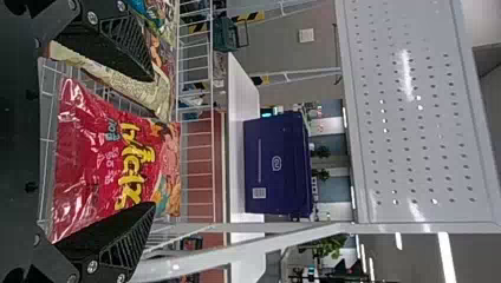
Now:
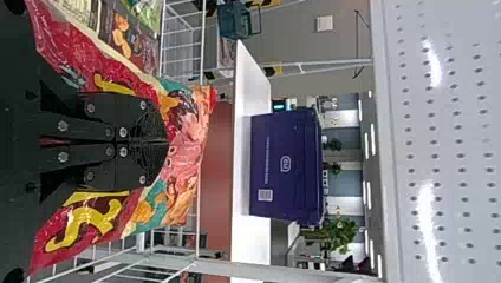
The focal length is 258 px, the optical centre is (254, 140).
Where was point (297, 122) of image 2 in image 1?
[285, 124]
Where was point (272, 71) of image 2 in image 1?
[259, 80]
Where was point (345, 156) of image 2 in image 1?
[332, 162]
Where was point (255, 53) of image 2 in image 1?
[244, 64]
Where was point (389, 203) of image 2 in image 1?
[357, 166]
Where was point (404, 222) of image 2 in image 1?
[369, 179]
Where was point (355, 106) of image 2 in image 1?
[339, 113]
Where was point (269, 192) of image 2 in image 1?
[263, 190]
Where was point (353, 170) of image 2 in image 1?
[341, 176]
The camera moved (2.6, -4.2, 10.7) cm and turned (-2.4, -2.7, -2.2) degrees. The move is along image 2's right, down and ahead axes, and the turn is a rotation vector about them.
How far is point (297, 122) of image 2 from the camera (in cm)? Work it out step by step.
Same point in image 1: (285, 124)
Lens distortion: small
Without the rotation = (285, 124) rotated by (2.4, 2.7, 2.2) degrees = (298, 114)
Parallax in y = 114 − 122 = -8 px, too small to triangulate
Depth by eye ≈ 121.2 cm
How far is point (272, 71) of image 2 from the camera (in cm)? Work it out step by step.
Same point in image 1: (259, 80)
Lens distortion: small
Without the rotation = (259, 80) rotated by (2.4, 2.7, 2.2) degrees = (274, 69)
Parallax in x = 274 − 272 = 2 px, too small to triangulate
Depth by eye ≈ 221.5 cm
